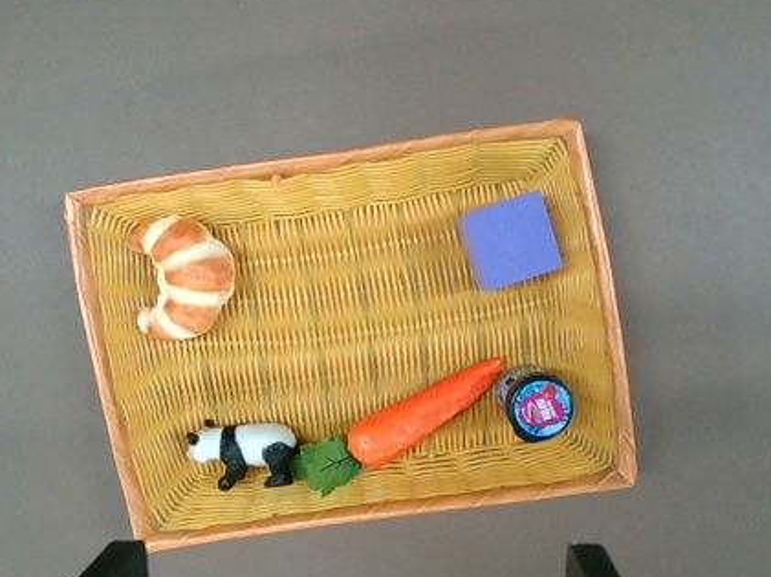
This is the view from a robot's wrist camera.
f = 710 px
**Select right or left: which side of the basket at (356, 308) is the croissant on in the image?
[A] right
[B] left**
[B]

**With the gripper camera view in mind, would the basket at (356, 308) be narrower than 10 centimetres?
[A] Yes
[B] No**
[B]

